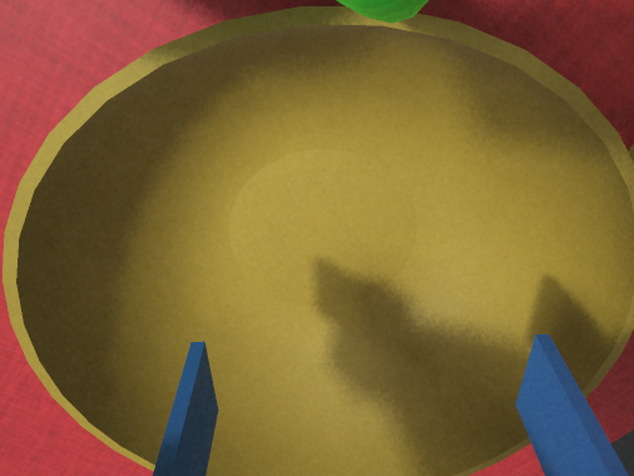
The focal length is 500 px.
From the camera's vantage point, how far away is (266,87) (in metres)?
0.13

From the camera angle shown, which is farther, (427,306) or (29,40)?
(427,306)

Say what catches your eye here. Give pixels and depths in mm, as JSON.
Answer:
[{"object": "bowl", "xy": [325, 244], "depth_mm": 169}]

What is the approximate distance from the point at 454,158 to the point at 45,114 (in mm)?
119

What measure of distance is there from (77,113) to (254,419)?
12.5 cm

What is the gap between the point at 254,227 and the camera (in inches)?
6.46

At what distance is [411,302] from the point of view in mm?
182

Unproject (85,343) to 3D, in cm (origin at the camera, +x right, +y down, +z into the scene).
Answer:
(-6.6, 3.0, 14.4)

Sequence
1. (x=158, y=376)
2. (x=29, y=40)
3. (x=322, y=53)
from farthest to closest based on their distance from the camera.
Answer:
(x=158, y=376) > (x=29, y=40) > (x=322, y=53)

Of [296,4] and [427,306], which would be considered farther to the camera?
[427,306]

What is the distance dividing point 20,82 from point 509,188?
140 mm

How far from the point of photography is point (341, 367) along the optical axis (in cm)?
18.8

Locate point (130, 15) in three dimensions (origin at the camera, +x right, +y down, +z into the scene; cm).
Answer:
(-4.9, -5.8, 13.2)

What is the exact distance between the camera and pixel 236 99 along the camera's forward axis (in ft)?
0.42

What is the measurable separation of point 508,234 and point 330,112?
0.07 m

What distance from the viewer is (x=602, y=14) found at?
0.443 feet

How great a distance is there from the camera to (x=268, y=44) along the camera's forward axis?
10.4 cm

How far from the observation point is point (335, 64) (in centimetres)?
12.0
